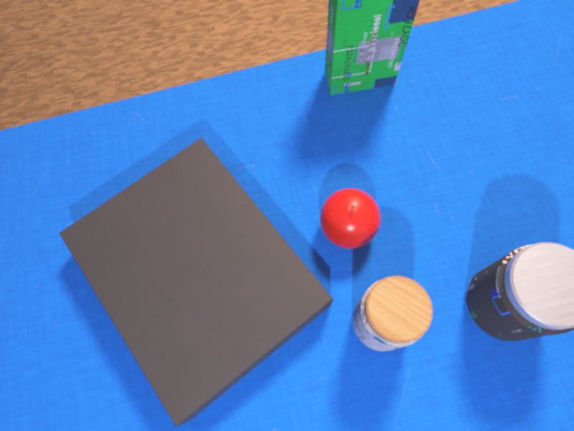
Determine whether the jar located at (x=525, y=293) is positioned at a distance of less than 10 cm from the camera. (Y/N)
N.
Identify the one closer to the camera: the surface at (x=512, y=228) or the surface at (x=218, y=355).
surface at (x=218, y=355)
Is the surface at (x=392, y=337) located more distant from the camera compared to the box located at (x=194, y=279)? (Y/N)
N.
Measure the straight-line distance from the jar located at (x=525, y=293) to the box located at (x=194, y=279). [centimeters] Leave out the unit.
30.6
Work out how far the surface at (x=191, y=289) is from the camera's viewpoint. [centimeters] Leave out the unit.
43.1
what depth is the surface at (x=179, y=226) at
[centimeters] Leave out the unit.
45.6
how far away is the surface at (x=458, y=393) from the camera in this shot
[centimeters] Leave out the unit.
42.8
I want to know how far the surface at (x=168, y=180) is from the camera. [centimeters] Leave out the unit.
47.6
